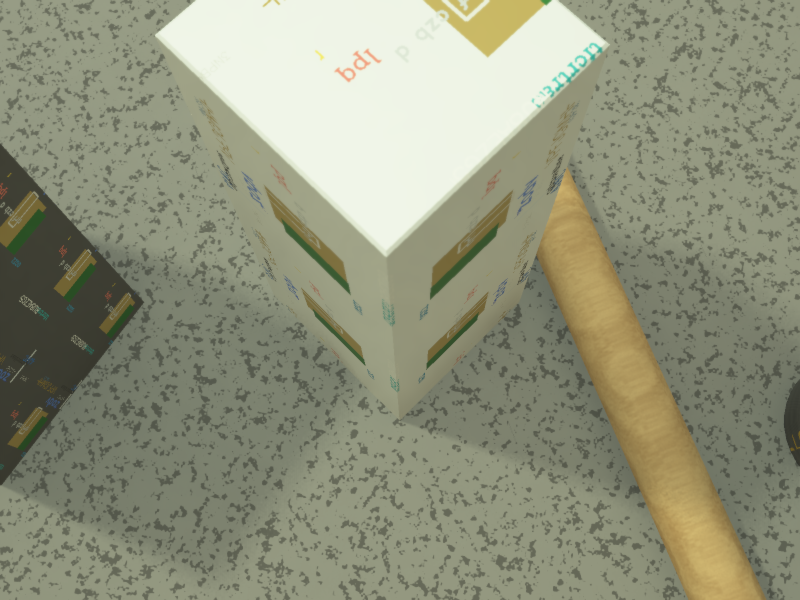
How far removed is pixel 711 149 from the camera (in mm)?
438

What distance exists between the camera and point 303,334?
420 mm

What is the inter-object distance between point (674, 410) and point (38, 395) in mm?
227

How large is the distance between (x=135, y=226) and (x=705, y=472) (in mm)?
237

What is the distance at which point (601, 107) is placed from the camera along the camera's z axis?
444mm

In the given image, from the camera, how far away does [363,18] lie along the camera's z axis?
0.228m

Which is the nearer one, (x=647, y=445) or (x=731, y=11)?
(x=647, y=445)

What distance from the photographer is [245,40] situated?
8.93 inches

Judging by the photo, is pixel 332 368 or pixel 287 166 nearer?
pixel 287 166

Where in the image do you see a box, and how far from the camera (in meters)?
(389, 160), 0.219 meters

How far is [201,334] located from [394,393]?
3.81 inches

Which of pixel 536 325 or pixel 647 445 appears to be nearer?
pixel 647 445

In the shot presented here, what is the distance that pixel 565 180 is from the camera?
41.1cm

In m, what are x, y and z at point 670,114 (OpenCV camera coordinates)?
(0.110, -0.076, 0.443)

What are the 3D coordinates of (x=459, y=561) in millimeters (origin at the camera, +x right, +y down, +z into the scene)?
(22, 95, 397)

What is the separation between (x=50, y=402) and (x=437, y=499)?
0.147 m

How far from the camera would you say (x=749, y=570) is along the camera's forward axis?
0.374m

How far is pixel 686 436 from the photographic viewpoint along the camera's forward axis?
0.386 metres
